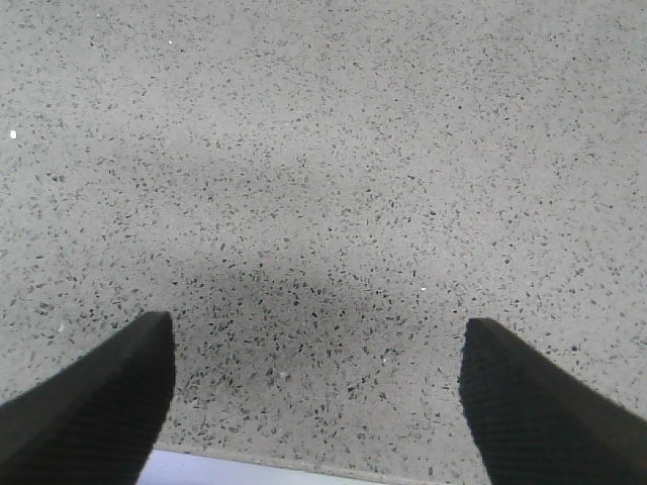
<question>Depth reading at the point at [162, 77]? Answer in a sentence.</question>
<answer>The distance from the camera to the point at [162, 77] comes out to 11.4 inches.</answer>
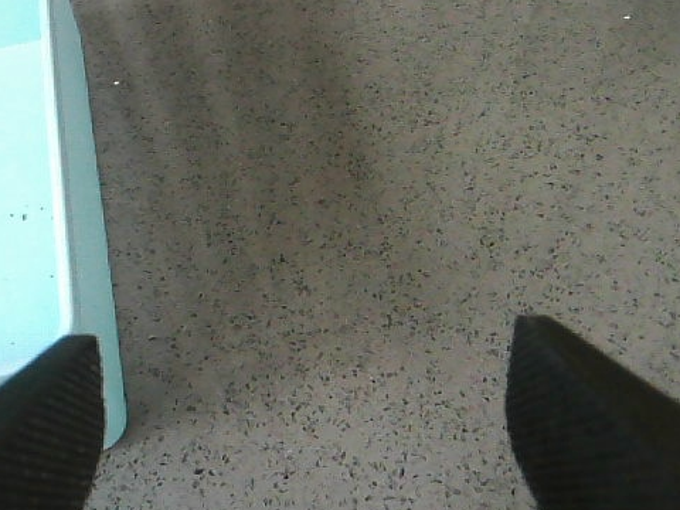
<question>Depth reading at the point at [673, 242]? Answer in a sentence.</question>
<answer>The distance from the camera to the point at [673, 242] comes out to 14.2 inches.</answer>
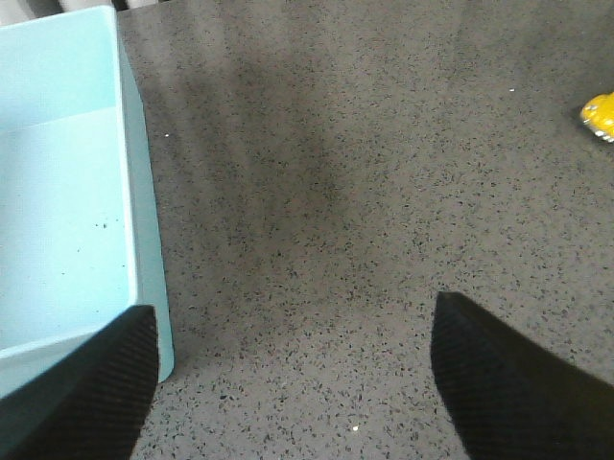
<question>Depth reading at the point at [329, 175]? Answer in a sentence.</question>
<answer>The distance from the camera to the point at [329, 175] comes out to 16.2 inches.</answer>
